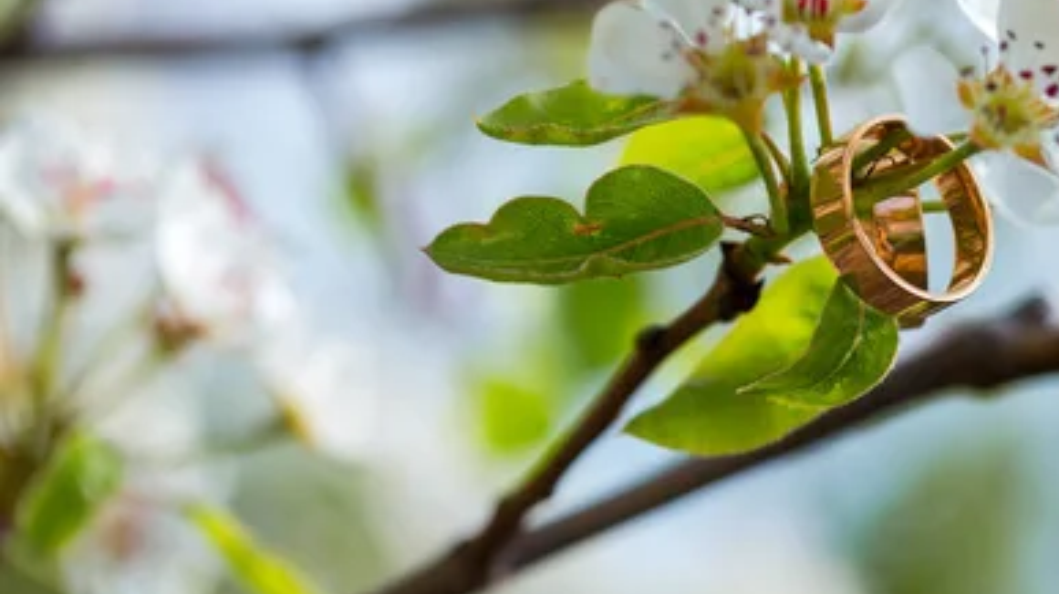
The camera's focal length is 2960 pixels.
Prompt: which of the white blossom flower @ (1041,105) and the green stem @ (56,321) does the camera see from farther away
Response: green stem

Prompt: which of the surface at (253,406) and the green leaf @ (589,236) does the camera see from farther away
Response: surface at (253,406)

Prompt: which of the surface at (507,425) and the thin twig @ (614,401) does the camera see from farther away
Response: surface at (507,425)

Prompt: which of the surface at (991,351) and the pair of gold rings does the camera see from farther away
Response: surface at (991,351)

